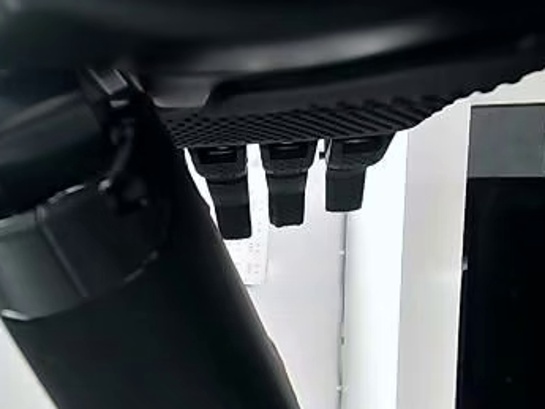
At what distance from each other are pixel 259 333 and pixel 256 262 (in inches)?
27.74

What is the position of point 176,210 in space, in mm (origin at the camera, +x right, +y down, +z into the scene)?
(-13, 1, 61)

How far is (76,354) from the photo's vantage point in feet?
0.19

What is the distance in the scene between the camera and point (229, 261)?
0.236 ft

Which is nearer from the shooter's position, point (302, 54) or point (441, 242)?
point (302, 54)

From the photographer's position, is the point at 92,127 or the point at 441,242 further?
the point at 441,242

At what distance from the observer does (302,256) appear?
0.74 m

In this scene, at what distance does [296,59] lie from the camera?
0.05 m

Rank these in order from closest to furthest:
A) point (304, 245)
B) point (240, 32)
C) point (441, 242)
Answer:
point (240, 32) < point (441, 242) < point (304, 245)

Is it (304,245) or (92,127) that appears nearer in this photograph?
(92,127)

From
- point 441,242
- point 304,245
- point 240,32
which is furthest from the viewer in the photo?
point 304,245

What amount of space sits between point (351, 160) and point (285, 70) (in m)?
0.09

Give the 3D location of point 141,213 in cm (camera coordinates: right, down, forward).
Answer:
(-1.6, 0.1, 5.8)

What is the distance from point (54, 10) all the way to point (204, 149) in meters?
0.07

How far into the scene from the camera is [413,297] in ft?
1.12

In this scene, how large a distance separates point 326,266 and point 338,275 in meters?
0.02

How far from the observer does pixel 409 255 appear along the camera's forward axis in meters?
0.34

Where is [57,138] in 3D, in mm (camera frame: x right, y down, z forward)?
(-25, -8, 54)

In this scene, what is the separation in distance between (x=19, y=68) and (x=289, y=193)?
125 millimetres

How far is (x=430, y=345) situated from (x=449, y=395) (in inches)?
1.58

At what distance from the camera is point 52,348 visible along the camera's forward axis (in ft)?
0.19

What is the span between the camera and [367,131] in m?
0.09

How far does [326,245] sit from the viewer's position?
2.400ft
